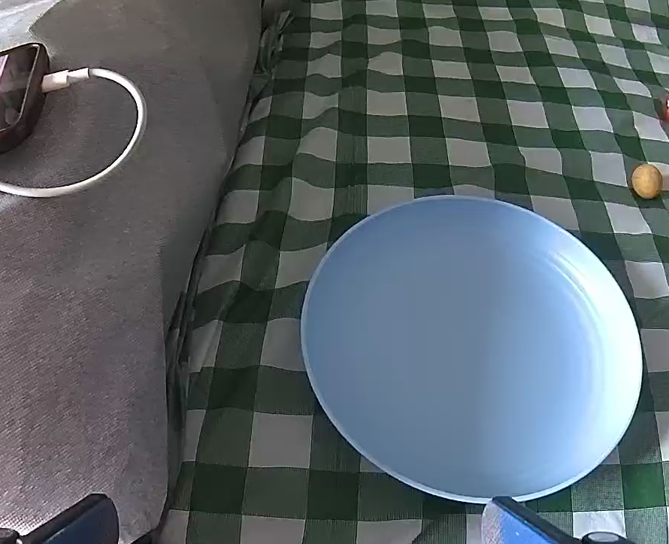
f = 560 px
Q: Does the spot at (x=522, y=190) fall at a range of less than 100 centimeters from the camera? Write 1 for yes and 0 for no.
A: 1
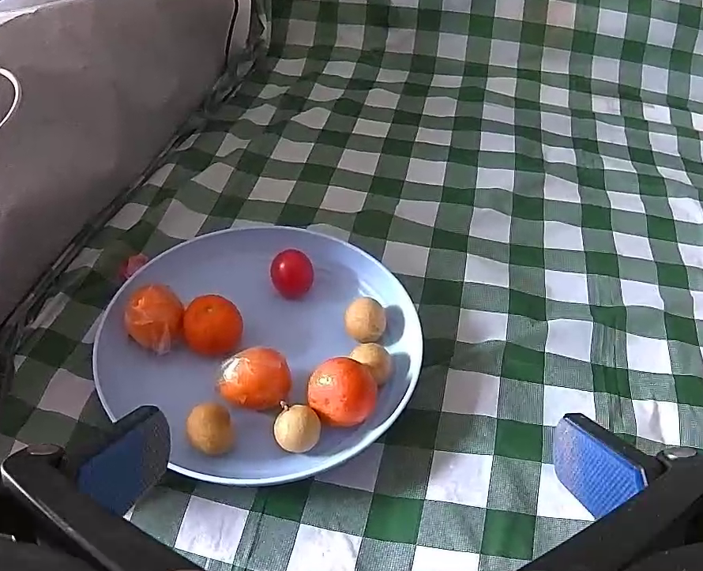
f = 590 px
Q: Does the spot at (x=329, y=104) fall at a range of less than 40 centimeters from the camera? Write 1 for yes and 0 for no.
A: 0
